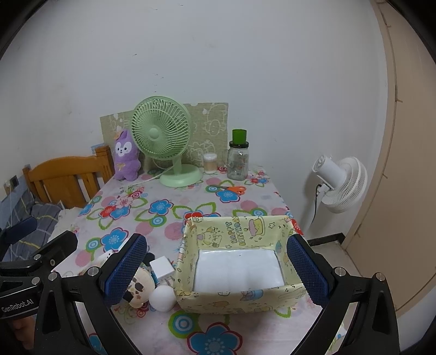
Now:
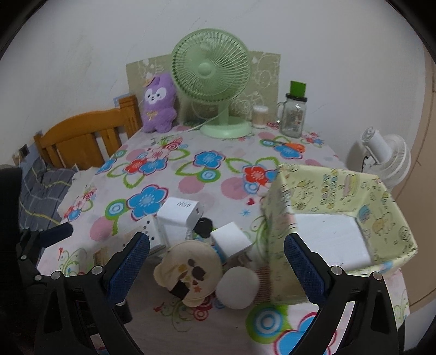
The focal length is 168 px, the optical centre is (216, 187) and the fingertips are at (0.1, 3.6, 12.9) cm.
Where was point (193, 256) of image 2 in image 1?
[135, 276]
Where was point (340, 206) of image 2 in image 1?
[253, 242]
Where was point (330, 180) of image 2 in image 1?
[233, 225]
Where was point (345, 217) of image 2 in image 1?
[264, 250]
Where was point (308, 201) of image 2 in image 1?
[219, 241]
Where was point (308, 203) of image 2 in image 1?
[220, 242]
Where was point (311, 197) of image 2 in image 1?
[221, 238]
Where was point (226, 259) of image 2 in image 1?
[157, 279]
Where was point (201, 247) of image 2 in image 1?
[141, 271]
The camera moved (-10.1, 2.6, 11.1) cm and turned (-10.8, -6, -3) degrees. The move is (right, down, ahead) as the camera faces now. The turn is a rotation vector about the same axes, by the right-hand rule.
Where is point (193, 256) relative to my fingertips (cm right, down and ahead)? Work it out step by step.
Match in image 1: (135, 276)
Lens distortion: too large to triangulate
Depth by eye ~ 18.1 cm
Right of the camera ~ -2.7 cm
Down from the camera ~ 8.0 cm
Offset = (right, down, depth) - fingertips = (-2.7, 8.0, 18.1) - (0.1, 3.6, 12.9) = (-2.8, 4.4, 5.2) cm
Between the fingers? no
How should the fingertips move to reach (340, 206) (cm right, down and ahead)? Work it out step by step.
Match in image 1: (253, 242)
Lens distortion: too large to triangulate
Depth by eye ~ 22.8 cm
Right of the camera ~ 21.1 cm
Down from the camera ~ 3.2 cm
Offset = (right, down, depth) - fingertips = (21.1, 3.2, 22.8) - (0.1, 3.6, 12.9) = (21.0, -0.4, 9.9) cm
Between the fingers? no
